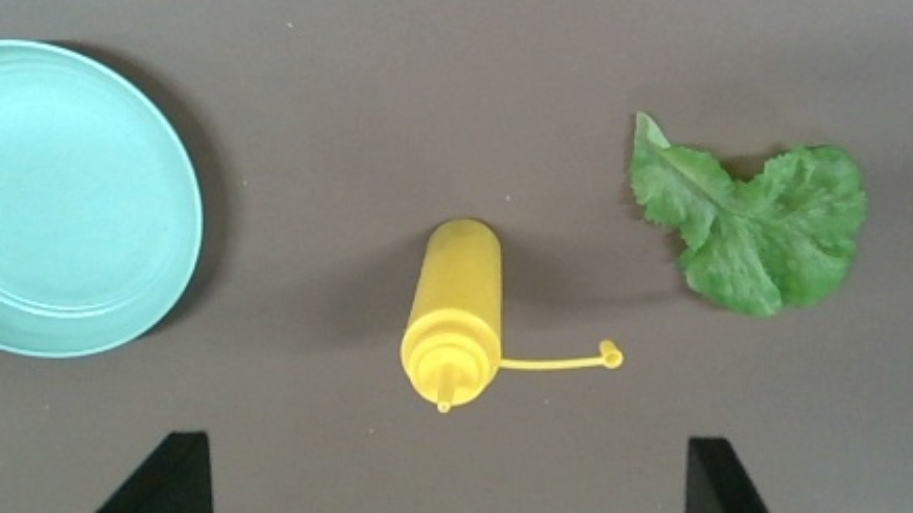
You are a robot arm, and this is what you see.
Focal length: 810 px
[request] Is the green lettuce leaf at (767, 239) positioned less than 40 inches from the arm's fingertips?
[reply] Yes.
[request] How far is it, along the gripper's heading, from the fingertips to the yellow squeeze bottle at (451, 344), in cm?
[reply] 20.3 centimetres.
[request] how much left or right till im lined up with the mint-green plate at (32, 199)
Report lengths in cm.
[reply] Left 28.0 centimetres.
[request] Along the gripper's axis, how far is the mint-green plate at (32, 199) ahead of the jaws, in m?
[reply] 0.336 metres.
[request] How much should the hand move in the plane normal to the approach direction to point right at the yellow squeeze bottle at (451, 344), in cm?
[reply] Left 1.4 centimetres and down 4.8 centimetres.
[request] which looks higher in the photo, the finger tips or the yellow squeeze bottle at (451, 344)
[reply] The yellow squeeze bottle at (451, 344).
